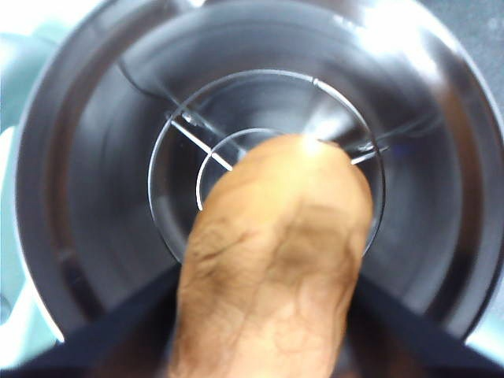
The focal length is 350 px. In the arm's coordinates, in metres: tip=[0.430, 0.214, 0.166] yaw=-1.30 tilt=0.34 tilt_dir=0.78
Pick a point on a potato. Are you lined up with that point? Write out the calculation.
Potato: pixel (272, 268)
Going straight down, the gripper lands at: (261, 273)
Offset right in the picture ≈ 0.008 m
Offset up in the picture ≈ 0.015 m
Picture right, in the arm's axes = (cos(yaw), sin(yaw)) = (cos(-1.30), sin(-1.30)) = (0.267, -0.964)
Picture up, in the arm's axes = (-sin(yaw), cos(yaw)) = (0.964, 0.267)
Move = offset right × picture right + offset up × picture up = 0.008 × (0.267, -0.964) + 0.015 × (0.964, 0.267) = (0.017, -0.004) m
Goal = tip + move = (0.430, 0.214) + (0.017, -0.004) = (0.447, 0.210) m
Length of the move = √(0.017² + (-0.004)²) = 0.017 m
Lined up (within 0.02 m)? 0.017 < 0.02, so yes
